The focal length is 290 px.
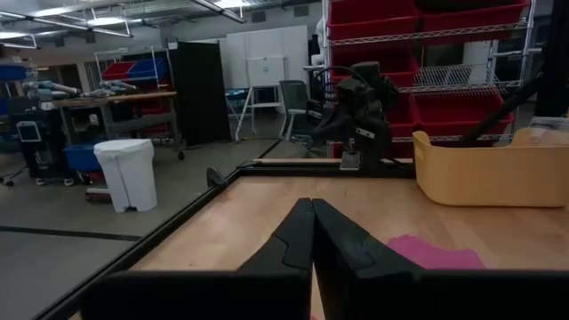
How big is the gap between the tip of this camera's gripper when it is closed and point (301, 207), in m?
0.014

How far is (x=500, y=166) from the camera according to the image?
511mm

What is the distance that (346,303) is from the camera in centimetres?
6.6

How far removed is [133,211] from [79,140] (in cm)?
135.9

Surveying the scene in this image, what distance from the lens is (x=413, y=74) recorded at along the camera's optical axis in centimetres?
186.0

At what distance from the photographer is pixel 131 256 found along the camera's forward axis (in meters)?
0.443

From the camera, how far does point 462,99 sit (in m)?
2.024

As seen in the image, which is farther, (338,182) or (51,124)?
(51,124)

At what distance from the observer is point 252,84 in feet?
16.238

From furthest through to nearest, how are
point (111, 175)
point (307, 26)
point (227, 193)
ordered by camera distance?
point (307, 26) → point (111, 175) → point (227, 193)

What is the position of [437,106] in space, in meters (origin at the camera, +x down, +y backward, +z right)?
(-0.403, -2.045, 1.083)

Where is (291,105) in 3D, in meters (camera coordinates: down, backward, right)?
(-0.665, -3.352, 0.056)

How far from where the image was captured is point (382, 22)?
1793mm

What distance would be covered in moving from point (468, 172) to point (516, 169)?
0.078 m

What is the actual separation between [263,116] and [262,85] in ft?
1.897

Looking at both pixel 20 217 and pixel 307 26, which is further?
pixel 307 26

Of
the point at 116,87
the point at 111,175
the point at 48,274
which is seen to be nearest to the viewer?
the point at 48,274

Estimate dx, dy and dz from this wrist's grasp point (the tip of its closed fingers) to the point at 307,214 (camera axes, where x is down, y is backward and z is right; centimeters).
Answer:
(-0.3, 2.1, -0.4)

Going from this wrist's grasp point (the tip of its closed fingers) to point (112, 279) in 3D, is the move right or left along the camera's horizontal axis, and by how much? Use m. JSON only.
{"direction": "left", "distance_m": 0.031}

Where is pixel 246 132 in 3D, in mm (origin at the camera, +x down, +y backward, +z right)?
(-531, -5163, -709)

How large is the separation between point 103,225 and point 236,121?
325.5 centimetres

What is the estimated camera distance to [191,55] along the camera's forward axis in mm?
4364

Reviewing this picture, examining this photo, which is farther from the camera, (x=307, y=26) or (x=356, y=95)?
(x=307, y=26)

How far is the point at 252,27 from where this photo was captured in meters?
5.199

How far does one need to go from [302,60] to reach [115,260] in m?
4.771

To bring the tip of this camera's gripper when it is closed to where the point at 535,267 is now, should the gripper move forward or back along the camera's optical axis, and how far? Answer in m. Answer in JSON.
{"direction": "forward", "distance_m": 0.267}

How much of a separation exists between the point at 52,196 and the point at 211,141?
7.303 feet
